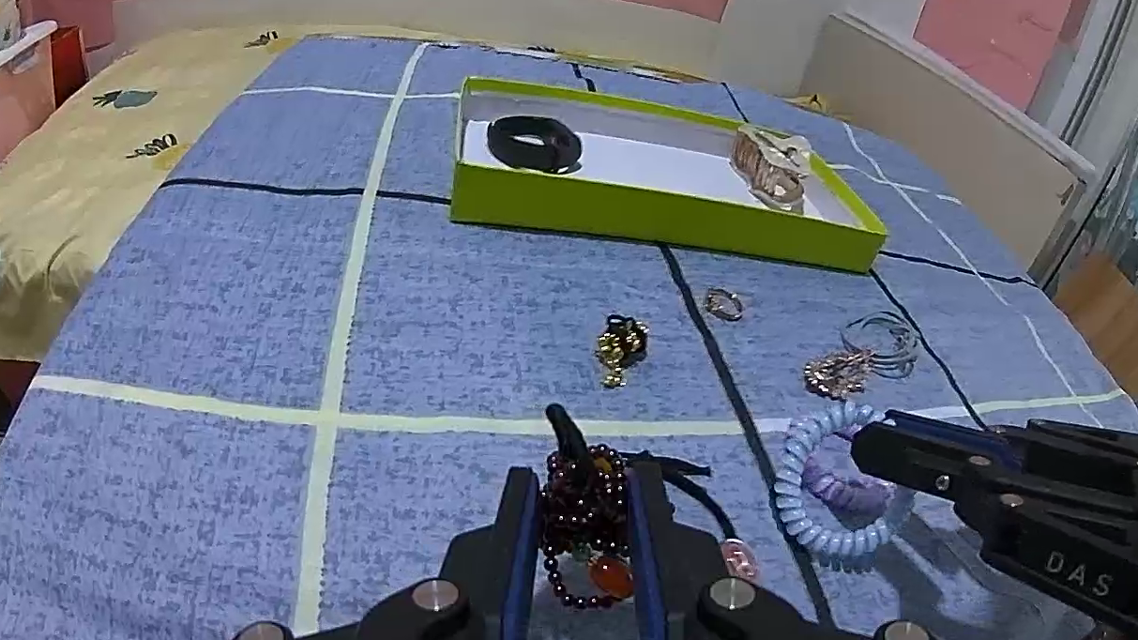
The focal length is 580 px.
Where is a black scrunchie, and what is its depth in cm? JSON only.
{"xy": [553, 152], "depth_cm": 34.5}
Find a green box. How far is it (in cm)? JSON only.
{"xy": [674, 144], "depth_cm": 43.5}
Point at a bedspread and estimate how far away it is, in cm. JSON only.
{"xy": [298, 381], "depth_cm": 19.6}
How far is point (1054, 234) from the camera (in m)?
0.756
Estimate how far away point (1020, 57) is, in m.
0.826
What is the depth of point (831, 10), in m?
1.384
